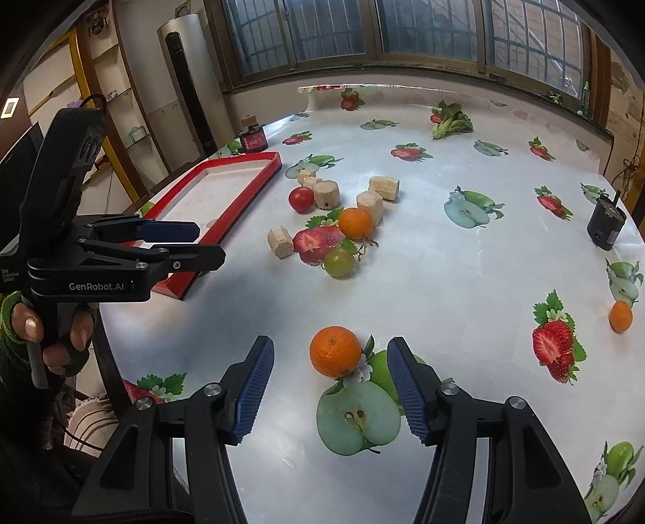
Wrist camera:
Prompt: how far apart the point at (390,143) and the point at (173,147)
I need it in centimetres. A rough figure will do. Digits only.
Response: 216

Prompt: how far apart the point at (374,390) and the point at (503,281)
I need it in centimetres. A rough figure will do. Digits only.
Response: 16

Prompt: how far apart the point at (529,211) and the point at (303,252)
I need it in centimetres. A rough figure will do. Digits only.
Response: 32

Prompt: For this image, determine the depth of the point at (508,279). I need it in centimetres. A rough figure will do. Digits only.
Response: 20

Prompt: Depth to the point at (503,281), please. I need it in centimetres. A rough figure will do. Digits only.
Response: 20

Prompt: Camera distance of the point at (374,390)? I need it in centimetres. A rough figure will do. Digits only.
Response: 16

